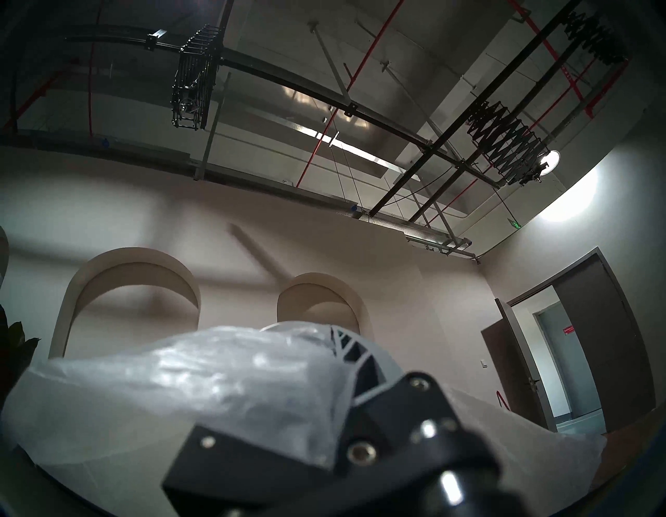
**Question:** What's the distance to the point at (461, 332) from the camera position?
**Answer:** Roughly 281.1 cm from the viewpoint.

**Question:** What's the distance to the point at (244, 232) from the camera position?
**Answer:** Roughly 199.5 cm from the viewpoint.

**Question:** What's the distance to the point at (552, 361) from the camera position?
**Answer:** Roughly 388.6 cm from the viewpoint.

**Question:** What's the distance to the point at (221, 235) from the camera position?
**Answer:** Roughly 187.7 cm from the viewpoint.

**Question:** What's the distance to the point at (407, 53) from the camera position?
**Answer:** Roughly 356.5 cm from the viewpoint.

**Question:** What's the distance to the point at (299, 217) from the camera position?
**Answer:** Roughly 239.8 cm from the viewpoint.

